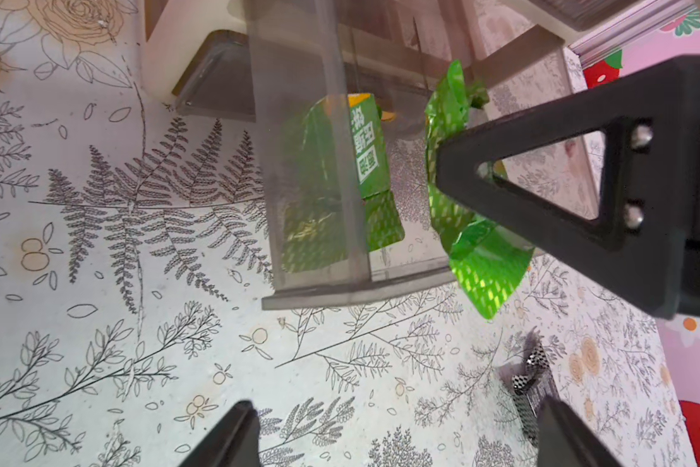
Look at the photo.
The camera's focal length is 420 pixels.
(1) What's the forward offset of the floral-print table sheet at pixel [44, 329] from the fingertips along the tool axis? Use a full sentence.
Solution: Projected onto the approach axis, the distance from the fingertips to the floral-print table sheet at pixel [44, 329] comes to 2.6 inches.
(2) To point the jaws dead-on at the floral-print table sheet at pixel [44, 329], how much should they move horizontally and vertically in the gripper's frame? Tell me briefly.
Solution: Shift 5.8 inches to the left and 1.7 inches down.
